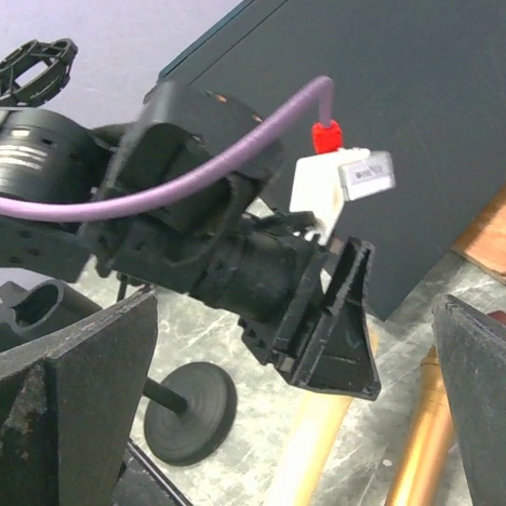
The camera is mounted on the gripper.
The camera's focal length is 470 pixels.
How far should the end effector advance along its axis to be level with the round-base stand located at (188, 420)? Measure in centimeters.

About 9.2 cm.

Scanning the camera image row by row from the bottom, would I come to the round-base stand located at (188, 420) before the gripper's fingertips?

Yes.

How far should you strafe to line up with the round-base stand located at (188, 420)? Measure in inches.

4.8 in left.

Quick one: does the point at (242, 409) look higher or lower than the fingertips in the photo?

Lower.

